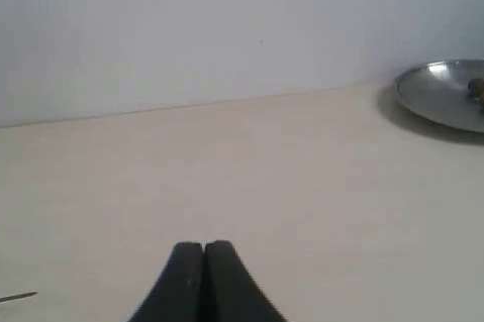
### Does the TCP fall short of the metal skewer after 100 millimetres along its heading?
Yes.

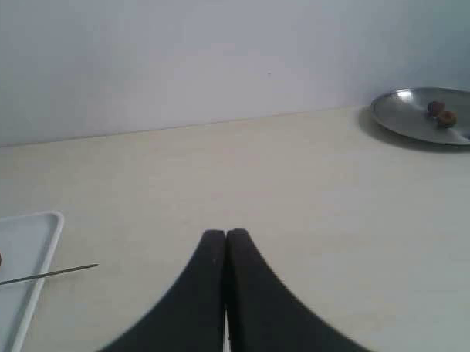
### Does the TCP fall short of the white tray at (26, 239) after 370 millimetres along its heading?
No.

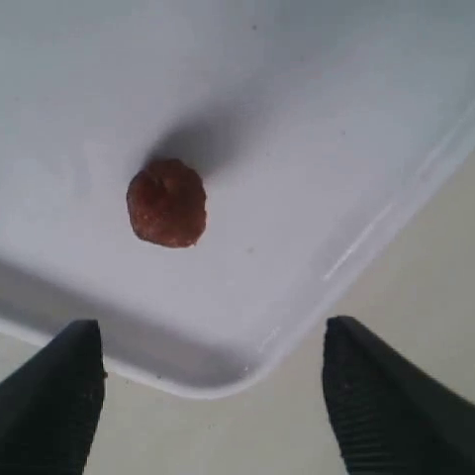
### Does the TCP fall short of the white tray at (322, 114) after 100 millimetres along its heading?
No.

